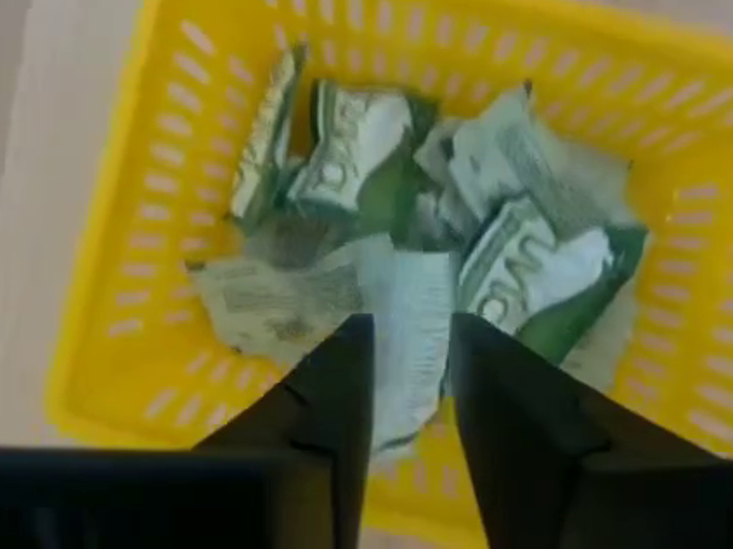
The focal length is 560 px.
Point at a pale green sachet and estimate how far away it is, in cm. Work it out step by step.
Position in the image: (262, 161)
Opposite edges: (242, 229), (296, 45)
Size in pixels = sqrt((296 - 242)^2 + (229 - 45)^2) = 192 px
Real size ≈ 4.9 cm
Distance from the camera = focal length * real size / size in pixels = 560 * 4.9 / 192 = 14.3 cm
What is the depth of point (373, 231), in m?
0.139
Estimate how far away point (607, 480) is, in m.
0.051
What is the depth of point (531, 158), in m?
0.142
